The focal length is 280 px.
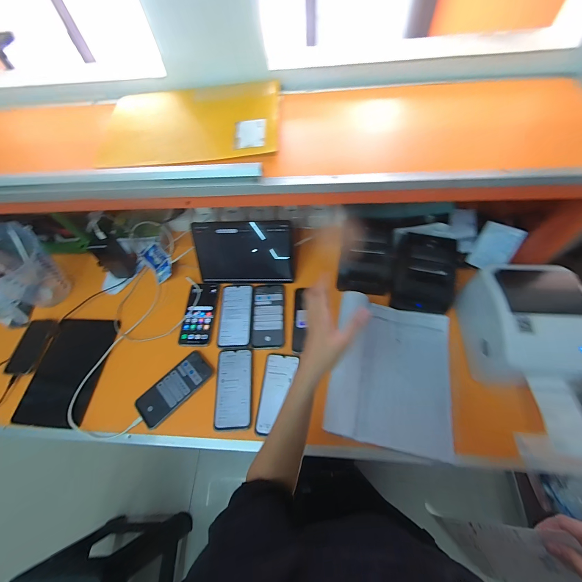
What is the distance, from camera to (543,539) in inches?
12.41

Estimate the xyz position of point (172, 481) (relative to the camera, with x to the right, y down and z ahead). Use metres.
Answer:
(-0.532, 0.857, 1.248)

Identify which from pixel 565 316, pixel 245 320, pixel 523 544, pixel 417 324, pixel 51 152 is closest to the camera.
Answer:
pixel 523 544

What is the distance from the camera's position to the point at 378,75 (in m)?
0.637

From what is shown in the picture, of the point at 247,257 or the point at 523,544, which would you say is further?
the point at 247,257

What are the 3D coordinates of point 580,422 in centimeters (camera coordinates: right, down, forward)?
(47.9, 21.9, 46.0)

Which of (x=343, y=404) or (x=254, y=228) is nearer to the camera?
(x=343, y=404)

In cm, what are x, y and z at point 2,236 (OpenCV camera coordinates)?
(-68.9, -13.1, 66.5)

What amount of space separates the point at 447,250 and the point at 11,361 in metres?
1.053

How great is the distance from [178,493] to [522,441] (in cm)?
133.7

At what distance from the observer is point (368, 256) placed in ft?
2.213

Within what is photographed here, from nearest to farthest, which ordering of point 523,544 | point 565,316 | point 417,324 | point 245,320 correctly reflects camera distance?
point 523,544 → point 565,316 → point 417,324 → point 245,320

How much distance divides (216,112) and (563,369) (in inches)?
30.60

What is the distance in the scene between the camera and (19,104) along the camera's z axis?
0.775 m

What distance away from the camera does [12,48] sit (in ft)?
2.714

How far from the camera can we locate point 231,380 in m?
0.619

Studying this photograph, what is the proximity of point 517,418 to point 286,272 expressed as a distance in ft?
1.915

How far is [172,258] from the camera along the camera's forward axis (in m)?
0.794

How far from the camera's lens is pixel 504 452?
589mm

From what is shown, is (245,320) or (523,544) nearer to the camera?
(523,544)

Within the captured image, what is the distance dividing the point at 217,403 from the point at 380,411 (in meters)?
0.337

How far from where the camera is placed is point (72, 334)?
71.0 cm

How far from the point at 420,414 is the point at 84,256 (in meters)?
0.980
